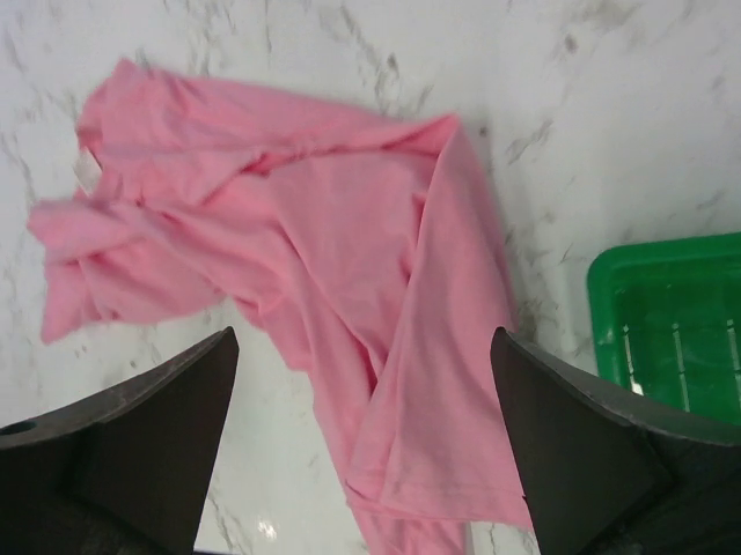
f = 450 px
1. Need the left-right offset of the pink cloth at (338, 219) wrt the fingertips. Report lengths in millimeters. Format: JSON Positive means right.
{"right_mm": -20}
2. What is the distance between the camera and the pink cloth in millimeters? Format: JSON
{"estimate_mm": 350}
